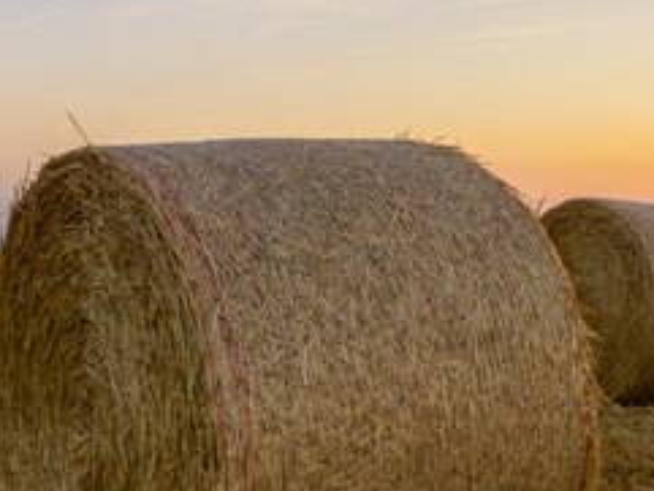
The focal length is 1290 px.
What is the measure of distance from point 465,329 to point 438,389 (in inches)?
11.4

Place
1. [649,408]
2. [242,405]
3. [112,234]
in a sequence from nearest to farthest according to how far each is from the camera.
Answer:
[242,405], [112,234], [649,408]

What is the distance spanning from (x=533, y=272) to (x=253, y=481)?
5.11ft

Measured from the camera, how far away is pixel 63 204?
5.52 meters

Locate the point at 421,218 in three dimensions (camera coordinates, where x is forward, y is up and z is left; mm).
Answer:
(5095, 108, -379)

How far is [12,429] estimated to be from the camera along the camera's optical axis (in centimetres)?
613

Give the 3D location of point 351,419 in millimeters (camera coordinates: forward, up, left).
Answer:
(4507, -603, -88)

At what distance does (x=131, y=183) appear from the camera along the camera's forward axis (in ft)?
16.2

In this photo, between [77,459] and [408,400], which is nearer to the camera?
[408,400]

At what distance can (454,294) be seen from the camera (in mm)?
4947

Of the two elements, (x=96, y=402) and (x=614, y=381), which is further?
(x=614, y=381)

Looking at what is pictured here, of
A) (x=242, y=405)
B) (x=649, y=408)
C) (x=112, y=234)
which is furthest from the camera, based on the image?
(x=649, y=408)

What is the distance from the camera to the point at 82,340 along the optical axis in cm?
548

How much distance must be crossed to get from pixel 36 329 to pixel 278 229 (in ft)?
5.33

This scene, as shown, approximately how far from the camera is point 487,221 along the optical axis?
5.24m

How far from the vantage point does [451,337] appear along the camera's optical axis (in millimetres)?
4842

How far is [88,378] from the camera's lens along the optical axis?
5437mm

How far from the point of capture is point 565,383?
16.7 ft

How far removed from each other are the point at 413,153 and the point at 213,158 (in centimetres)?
93

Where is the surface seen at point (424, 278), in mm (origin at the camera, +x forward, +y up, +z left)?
(4925, -125, -376)

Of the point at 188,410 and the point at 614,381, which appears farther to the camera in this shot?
the point at 614,381

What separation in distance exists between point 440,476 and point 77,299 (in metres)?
1.78

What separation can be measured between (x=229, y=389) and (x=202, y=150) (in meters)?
1.24
